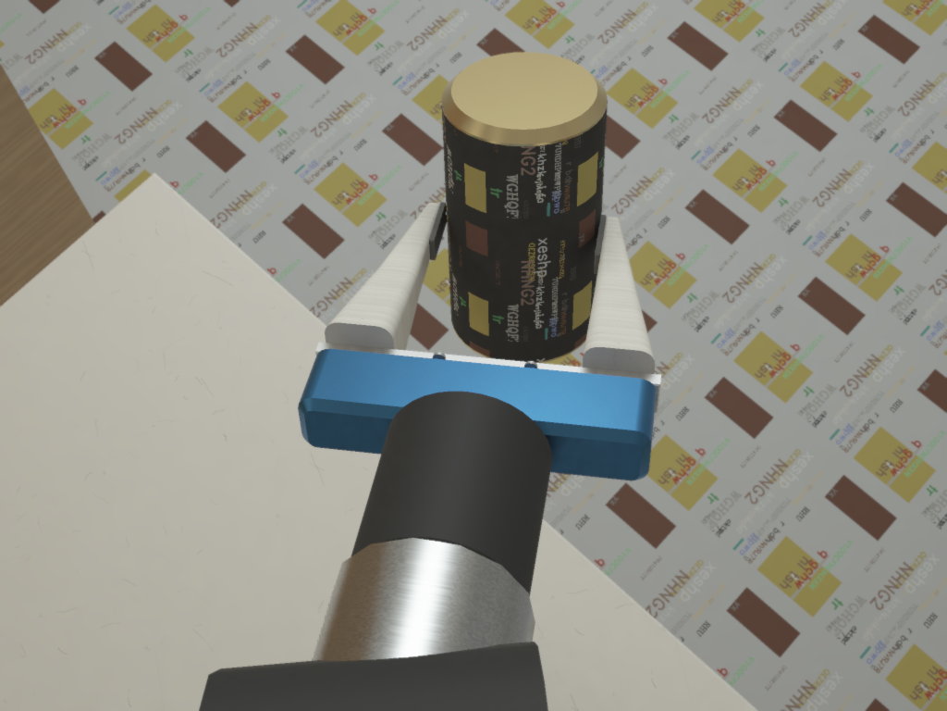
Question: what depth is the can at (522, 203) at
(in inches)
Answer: roughly 20.9 inches

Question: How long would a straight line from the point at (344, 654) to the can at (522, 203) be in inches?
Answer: roughly 8.5 inches

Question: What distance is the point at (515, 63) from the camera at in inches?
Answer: roughly 21.6 inches

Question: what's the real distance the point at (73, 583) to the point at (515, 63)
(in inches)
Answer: roughly 17.1 inches

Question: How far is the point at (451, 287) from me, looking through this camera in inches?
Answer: roughly 23.2 inches

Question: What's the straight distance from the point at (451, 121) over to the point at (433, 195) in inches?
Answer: roughly 46.5 inches

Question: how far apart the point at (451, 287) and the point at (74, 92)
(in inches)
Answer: roughly 51.8 inches

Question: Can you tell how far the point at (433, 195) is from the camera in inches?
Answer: roughly 66.9 inches

